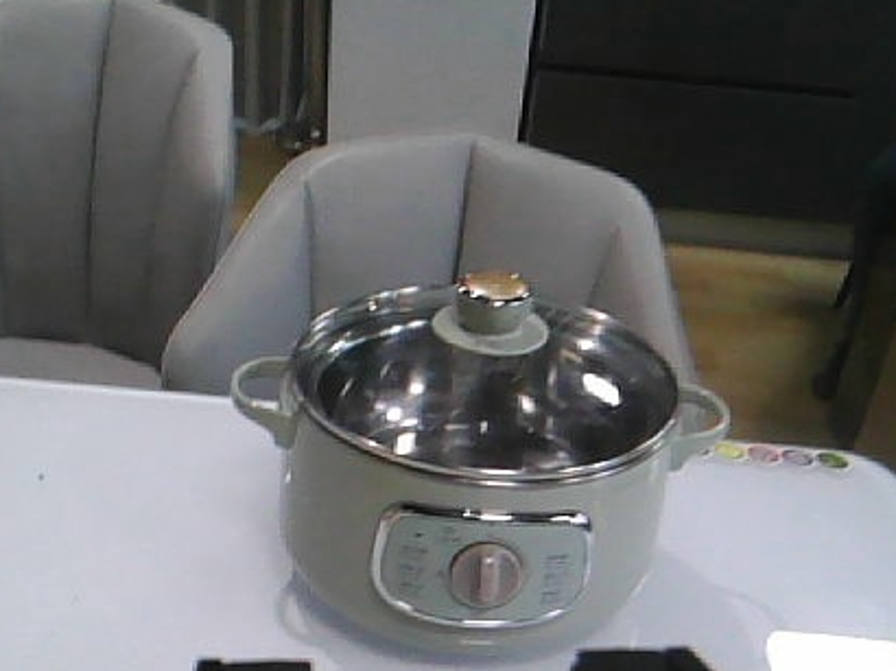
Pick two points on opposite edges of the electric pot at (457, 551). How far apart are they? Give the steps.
True size ≈ 25.1 cm
Opposite edges: (288, 358), (648, 564)
Size in the image = √((648 − 288)² + (564 − 358)²) = 415 px
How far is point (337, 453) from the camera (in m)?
0.591
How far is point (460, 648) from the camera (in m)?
0.622
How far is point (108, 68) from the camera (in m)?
1.409
